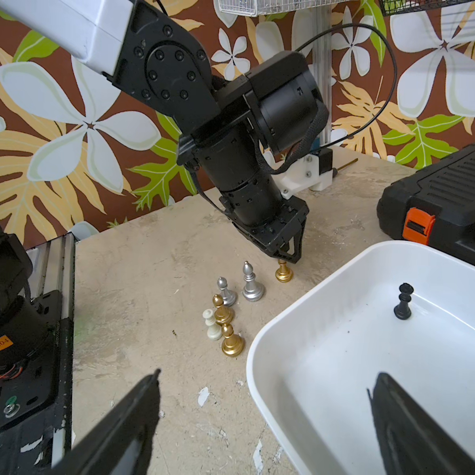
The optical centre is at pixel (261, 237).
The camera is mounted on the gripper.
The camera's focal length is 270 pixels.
- Relative to the camera, where is the silver pawn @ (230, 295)? Axes are x right, y down, z forward; units are centimeters.
= (-4.6, 7.7, 37.1)
- pos of the black toolcase relative to cam, x right, y down, z forward, in centimeters
= (25.9, -3.4, 33.0)
